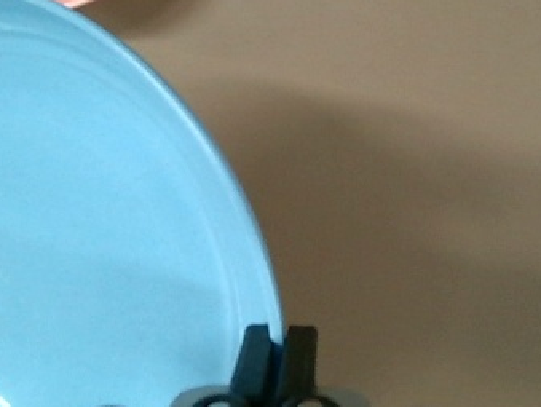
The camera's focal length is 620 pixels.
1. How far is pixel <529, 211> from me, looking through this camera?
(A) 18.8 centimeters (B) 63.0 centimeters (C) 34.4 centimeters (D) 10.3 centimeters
(C)
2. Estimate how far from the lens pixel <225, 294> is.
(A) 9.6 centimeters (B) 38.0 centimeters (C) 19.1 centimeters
(C)
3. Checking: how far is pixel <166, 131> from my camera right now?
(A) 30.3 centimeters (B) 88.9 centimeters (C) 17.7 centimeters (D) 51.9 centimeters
(C)
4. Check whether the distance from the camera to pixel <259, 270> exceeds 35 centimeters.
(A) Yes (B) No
(B)
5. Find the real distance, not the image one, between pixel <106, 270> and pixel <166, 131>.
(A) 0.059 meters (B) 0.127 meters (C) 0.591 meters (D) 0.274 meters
(A)
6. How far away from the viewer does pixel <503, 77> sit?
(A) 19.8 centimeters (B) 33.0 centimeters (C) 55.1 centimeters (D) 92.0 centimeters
(B)
